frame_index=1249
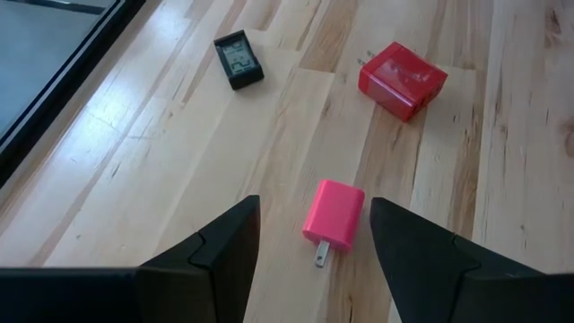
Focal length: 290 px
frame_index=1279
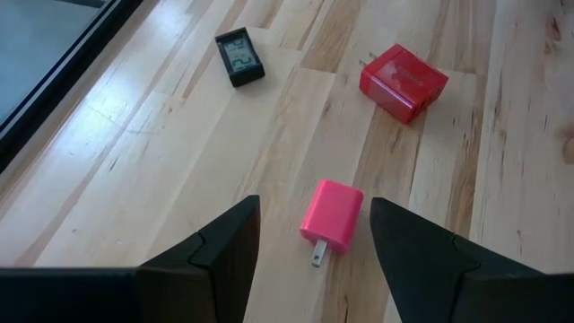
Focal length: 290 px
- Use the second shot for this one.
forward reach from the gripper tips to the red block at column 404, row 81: 6.0 in.
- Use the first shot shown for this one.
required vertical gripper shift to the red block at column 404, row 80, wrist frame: Up by 1.5 in.
